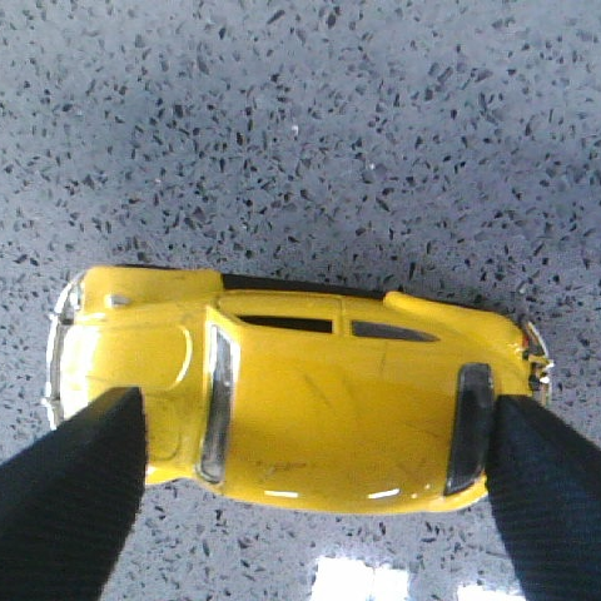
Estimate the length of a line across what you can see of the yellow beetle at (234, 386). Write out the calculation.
Actual span ≈ 9.4 cm
Opposite edges: (48, 365), (491, 417)
Apparent span = sqrt((491 - 48)^2 + (417 - 365)^2) = 446 px
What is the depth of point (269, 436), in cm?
11.7
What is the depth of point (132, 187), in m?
0.16
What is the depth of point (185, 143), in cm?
15.7
